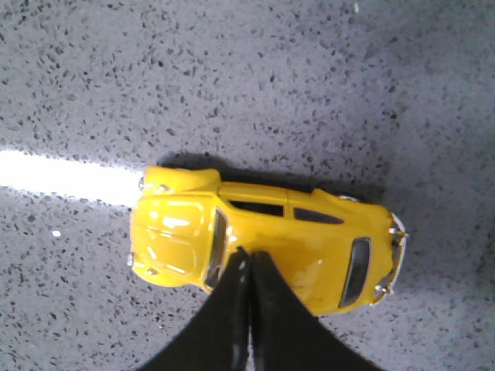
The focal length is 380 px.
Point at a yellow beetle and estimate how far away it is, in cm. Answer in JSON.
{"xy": [336, 247], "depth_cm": 13.4}
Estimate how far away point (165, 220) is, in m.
0.14
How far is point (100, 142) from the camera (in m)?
0.16
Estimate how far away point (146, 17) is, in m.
0.15
